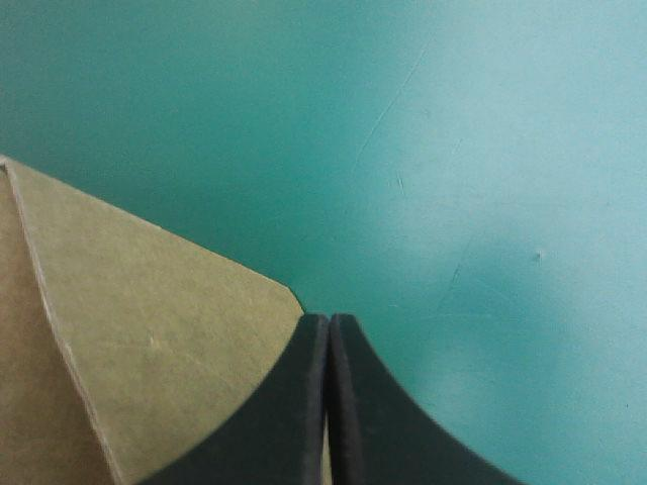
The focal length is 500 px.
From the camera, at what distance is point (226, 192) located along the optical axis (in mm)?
302

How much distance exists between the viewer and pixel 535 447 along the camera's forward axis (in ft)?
0.77

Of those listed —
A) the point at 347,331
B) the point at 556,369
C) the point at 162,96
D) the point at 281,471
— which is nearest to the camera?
the point at 281,471

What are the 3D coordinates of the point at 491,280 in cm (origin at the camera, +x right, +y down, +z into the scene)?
(8.4, 3.0, 24.7)

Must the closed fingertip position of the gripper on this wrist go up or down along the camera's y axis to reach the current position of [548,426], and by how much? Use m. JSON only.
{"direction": "down", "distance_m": 0.064}

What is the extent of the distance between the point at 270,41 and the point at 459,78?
0.374 ft

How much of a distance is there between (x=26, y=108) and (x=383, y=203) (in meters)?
0.27

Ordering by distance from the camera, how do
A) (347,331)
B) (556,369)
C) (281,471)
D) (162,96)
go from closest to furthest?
(281,471)
(347,331)
(556,369)
(162,96)

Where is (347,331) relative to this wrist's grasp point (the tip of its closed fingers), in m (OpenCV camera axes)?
(0.004, -0.008, -0.015)

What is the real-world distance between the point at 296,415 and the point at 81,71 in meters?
0.34

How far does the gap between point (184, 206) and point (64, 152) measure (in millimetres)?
106

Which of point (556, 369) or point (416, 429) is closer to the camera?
point (416, 429)

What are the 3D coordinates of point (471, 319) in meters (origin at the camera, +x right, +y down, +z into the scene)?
(0.074, 0.050, 0.249)

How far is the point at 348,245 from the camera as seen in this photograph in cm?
27.4

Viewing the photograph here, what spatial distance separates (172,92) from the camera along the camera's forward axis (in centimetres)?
32.0

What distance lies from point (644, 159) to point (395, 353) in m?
0.15

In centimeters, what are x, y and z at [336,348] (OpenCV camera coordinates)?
(0.3, 2.6, 10.0)

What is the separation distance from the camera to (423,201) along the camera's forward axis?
0.26 meters

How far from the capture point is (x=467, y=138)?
0.840ft

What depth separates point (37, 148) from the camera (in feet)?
1.17

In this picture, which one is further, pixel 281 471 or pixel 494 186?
pixel 494 186

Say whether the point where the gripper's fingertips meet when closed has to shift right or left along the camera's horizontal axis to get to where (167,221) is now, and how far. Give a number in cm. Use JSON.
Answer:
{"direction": "left", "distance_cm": 9.9}

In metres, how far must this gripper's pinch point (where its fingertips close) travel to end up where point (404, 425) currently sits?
0.05

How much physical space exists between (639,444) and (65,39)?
1.355 ft

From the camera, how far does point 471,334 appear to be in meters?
0.25

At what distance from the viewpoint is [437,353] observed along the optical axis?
254mm

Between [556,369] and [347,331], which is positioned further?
[556,369]
